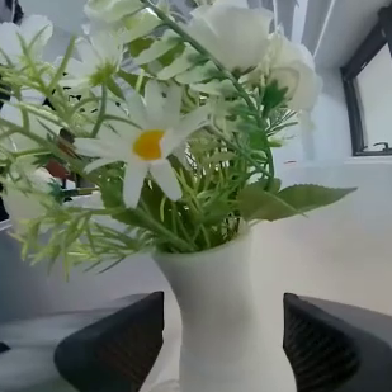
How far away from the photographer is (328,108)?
1.470 metres

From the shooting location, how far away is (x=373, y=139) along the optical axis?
1.149 m

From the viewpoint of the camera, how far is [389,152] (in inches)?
37.18

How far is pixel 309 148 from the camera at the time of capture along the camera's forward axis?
2.051m

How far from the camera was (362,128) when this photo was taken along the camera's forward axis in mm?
1291

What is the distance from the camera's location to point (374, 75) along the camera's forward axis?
2.902 ft

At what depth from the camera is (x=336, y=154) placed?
151.3cm
